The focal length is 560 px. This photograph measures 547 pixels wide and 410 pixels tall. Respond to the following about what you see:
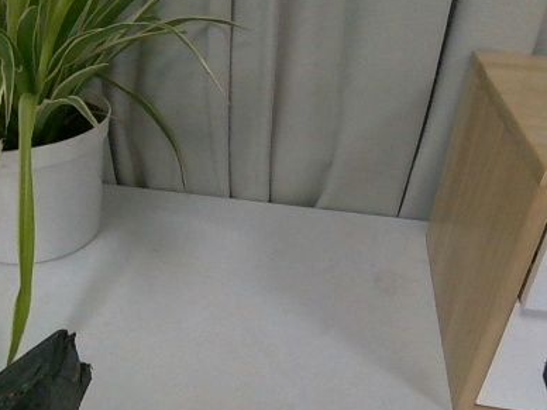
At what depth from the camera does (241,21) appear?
1.893ft

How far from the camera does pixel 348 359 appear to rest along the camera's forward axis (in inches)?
18.83

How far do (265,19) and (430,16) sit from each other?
0.518ft

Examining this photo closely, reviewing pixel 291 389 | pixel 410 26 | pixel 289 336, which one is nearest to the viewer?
pixel 291 389

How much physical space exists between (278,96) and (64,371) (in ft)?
1.83

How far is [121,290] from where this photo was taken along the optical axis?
536 mm

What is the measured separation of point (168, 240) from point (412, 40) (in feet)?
1.06

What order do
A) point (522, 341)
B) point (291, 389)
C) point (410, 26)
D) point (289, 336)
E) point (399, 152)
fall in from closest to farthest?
1. point (522, 341)
2. point (291, 389)
3. point (289, 336)
4. point (410, 26)
5. point (399, 152)

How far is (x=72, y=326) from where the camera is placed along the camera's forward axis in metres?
0.49

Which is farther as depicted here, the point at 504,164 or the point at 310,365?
the point at 310,365

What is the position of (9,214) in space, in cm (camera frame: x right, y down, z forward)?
(-24.2, 0.9, 50.7)

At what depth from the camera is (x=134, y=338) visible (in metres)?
0.48

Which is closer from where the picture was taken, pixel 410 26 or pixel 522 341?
pixel 522 341

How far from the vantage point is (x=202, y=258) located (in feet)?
1.95

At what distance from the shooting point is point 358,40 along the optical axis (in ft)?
1.90

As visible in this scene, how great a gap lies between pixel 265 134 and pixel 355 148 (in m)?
0.10

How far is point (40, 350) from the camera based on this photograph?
0.09 meters

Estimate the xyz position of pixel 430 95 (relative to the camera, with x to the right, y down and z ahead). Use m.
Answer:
(0.162, -0.113, 0.597)

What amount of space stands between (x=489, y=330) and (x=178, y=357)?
0.812 feet

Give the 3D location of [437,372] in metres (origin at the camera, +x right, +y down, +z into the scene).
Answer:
(0.139, 0.142, 0.471)

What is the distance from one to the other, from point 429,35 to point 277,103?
172 millimetres

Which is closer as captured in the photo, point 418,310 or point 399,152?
point 418,310

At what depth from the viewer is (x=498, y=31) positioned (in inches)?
21.64
